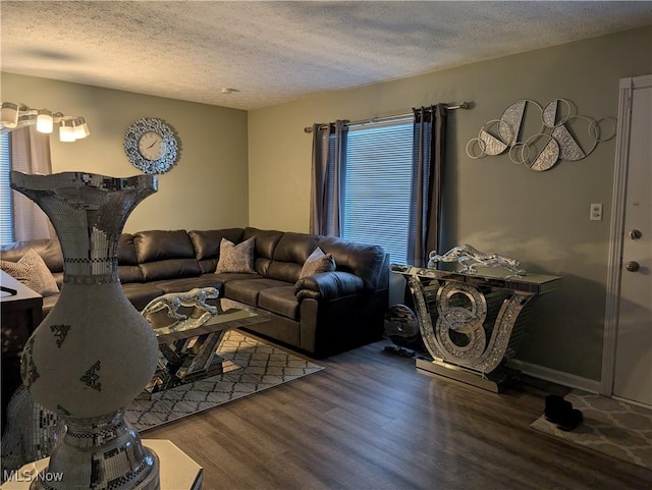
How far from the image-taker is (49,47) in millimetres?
3467

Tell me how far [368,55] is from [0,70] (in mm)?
3415

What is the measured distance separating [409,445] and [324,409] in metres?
0.64

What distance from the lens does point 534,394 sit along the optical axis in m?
3.16

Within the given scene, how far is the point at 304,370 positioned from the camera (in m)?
3.56

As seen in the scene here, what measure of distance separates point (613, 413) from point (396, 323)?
5.54 feet

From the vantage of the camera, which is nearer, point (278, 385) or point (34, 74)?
point (278, 385)

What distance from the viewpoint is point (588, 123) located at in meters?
3.18

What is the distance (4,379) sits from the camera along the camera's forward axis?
1.42m

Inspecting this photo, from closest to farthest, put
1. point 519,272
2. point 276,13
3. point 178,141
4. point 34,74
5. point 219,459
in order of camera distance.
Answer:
point 219,459 → point 276,13 → point 519,272 → point 34,74 → point 178,141

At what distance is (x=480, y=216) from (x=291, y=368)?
201 cm

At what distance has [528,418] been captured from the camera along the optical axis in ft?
9.20

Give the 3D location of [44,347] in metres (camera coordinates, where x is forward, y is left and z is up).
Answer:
(0.79, 0.50, -0.18)

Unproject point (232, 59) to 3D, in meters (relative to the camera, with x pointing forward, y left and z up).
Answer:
(3.74, 0.77, 1.54)

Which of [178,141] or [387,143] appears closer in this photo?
[387,143]

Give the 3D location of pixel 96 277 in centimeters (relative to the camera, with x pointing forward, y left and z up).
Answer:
(84, 43, -6)

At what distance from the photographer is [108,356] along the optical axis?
79 cm

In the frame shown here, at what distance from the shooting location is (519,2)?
8.50ft

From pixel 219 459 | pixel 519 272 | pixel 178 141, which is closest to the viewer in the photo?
pixel 219 459

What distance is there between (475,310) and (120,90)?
4357mm

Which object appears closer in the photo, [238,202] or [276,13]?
[276,13]

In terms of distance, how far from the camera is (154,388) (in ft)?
10.2

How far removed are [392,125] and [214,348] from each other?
270cm
